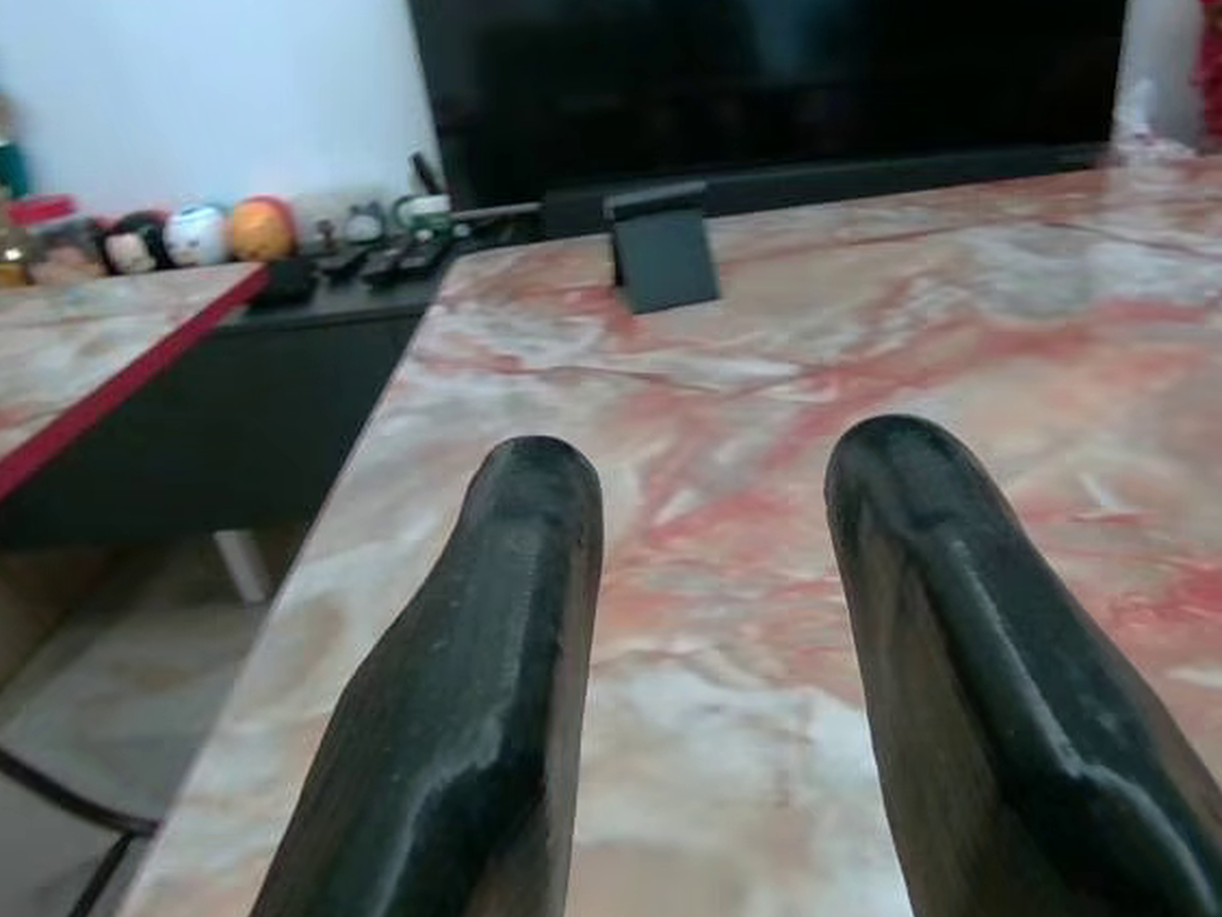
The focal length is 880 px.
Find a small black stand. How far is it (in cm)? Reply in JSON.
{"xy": [661, 252], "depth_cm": 61.1}
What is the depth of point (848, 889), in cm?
21.8
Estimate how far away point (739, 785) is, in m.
0.250
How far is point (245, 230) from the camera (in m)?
1.457
